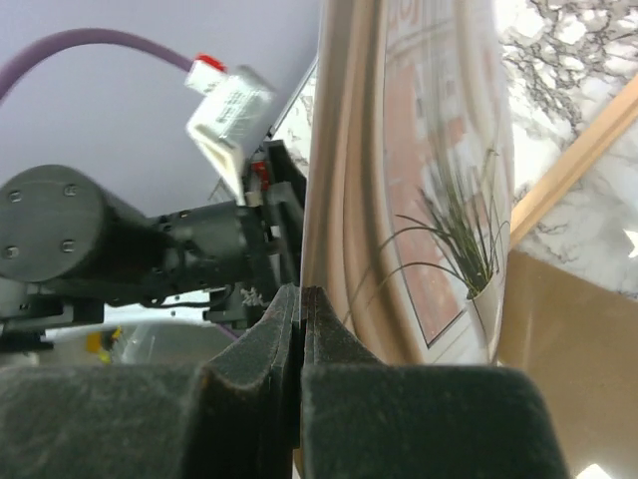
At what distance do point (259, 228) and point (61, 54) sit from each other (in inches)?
16.70

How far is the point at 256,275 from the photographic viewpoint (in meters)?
0.25

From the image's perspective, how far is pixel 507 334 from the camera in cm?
37.6

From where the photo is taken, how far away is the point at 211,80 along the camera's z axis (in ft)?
0.76

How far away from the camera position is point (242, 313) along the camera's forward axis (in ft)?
1.45

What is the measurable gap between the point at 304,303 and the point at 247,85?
0.463 feet

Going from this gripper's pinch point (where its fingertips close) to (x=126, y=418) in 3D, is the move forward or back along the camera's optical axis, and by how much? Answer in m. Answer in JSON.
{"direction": "back", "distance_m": 0.118}

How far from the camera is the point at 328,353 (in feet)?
0.27

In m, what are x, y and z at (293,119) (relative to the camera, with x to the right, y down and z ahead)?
(-0.045, -0.193, 0.618)

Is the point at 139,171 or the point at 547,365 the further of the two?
the point at 139,171

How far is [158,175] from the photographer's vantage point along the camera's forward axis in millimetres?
648

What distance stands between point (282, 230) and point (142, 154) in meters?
0.50

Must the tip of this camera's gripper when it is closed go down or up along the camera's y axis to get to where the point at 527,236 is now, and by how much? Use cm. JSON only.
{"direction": "up", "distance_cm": 2.5}

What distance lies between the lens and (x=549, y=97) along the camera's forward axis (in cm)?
38.0

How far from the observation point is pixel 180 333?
0.76m

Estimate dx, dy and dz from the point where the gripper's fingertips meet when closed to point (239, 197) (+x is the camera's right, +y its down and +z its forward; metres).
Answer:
(-0.042, -0.046, 0.081)

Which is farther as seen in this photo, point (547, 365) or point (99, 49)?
point (99, 49)

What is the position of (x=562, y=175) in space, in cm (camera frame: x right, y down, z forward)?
(22.7, -6.3, 36.5)

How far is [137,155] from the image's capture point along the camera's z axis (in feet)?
1.99

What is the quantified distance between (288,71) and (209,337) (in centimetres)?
47.5

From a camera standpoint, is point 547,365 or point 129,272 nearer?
point 129,272

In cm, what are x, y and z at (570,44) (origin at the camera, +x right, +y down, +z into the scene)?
(24.1, -19.1, 37.4)

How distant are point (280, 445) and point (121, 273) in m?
0.18

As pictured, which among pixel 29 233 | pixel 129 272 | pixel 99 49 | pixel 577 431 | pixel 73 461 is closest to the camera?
pixel 73 461

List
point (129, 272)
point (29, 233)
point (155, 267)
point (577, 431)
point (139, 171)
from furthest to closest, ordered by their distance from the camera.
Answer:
point (139, 171), point (577, 431), point (155, 267), point (129, 272), point (29, 233)

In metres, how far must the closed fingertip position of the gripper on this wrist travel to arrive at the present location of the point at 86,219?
0.11

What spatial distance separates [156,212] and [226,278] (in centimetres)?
49.9
